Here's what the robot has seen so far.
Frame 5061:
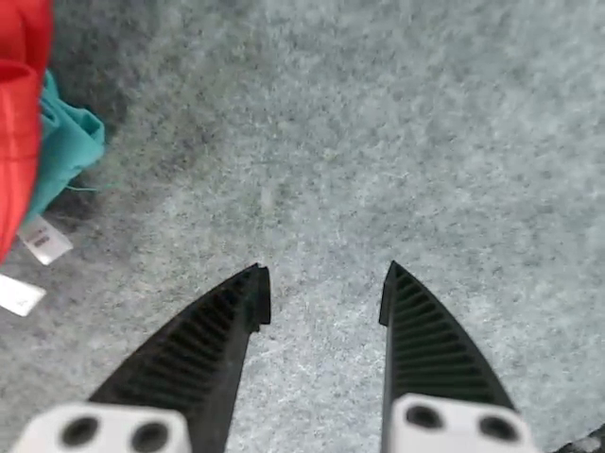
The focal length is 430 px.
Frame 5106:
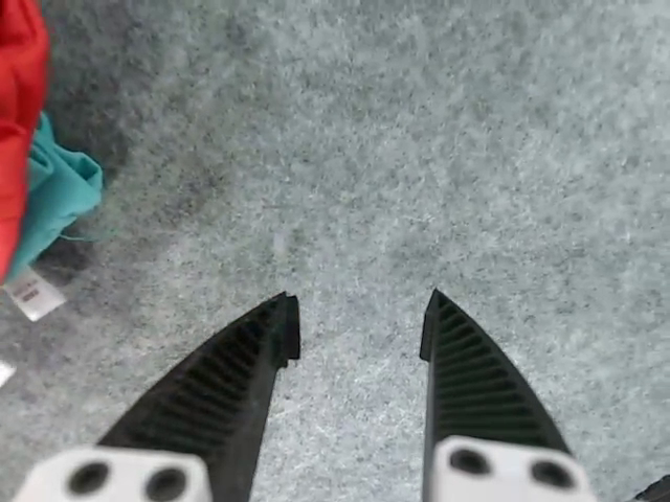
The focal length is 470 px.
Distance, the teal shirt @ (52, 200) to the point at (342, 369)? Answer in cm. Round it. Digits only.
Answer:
11
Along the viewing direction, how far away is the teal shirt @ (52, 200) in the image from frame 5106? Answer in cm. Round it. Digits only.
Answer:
12
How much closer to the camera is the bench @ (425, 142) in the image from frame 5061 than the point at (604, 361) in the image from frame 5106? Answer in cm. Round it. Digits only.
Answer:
3
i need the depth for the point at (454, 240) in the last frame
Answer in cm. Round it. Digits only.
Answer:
16
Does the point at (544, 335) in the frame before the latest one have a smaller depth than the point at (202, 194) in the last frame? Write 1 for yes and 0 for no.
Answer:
0
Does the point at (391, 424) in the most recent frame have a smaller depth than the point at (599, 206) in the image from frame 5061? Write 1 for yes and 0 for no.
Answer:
0
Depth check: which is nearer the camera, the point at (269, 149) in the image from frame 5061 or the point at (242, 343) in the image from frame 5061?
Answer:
point at (242, 343) in the image from frame 5061
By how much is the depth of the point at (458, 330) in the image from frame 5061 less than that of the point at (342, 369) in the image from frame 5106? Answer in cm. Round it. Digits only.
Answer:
7
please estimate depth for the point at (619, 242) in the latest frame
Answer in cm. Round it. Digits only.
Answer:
16
